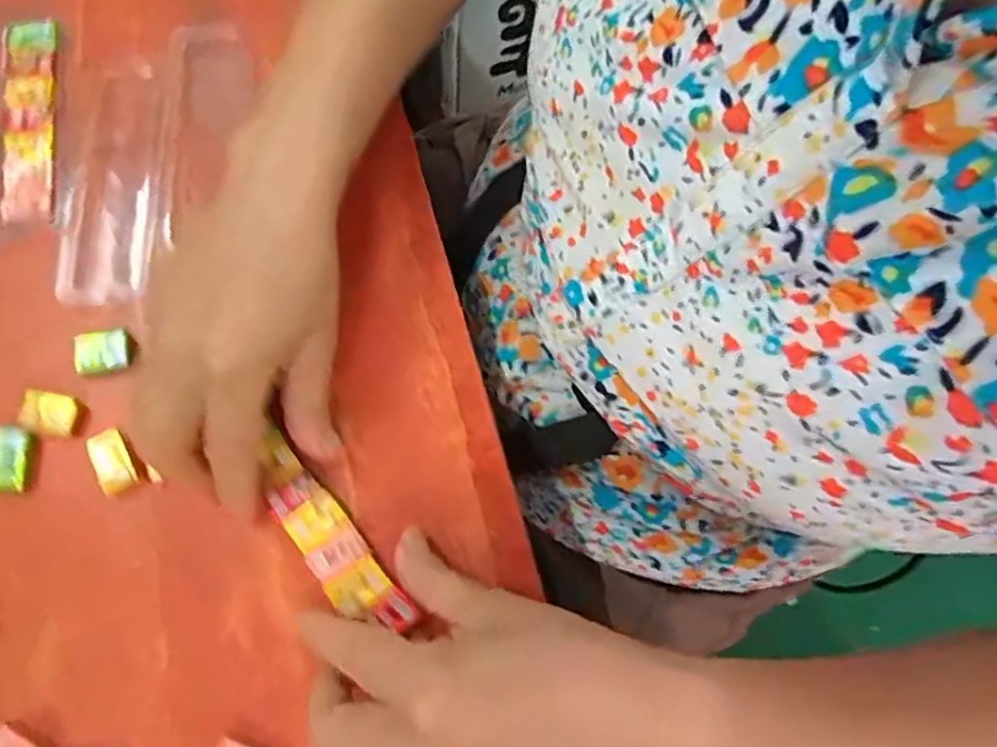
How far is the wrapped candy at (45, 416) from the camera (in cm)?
29.6
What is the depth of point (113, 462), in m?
0.29
